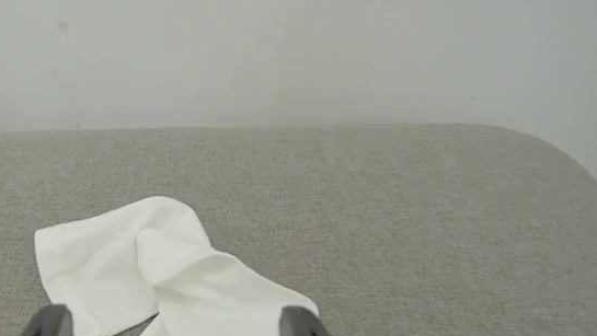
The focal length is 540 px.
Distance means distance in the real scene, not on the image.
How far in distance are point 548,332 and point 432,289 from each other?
6.0cm

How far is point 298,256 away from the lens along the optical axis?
32.5 cm

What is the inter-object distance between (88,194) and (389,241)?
19.9 centimetres

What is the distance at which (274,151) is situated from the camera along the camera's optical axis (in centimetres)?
43.9

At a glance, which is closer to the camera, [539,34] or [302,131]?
[302,131]

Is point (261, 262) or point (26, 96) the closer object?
point (261, 262)

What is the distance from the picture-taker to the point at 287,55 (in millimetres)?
588

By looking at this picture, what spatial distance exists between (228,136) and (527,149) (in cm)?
24.5

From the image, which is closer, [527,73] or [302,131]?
[302,131]

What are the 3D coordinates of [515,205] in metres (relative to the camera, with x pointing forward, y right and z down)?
(0.410, 0.146, 0.028)

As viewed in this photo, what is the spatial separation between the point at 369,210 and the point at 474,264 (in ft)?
0.236

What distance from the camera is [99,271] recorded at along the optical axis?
10.72 inches

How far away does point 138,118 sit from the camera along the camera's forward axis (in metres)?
0.594

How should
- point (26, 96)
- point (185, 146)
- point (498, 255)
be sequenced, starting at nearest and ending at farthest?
point (498, 255) < point (185, 146) < point (26, 96)

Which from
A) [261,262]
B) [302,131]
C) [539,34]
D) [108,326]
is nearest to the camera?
[108,326]

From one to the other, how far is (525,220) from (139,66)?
38.2 cm

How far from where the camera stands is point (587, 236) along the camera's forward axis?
39.1 centimetres

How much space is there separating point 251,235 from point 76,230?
0.354 feet

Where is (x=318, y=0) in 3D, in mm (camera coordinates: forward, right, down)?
(561, 15, -158)

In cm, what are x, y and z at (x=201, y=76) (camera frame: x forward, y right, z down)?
(58.1, -10.3, -9.6)

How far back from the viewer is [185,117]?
60.4 cm

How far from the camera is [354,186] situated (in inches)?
15.86

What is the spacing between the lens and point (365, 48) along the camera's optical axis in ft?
1.971
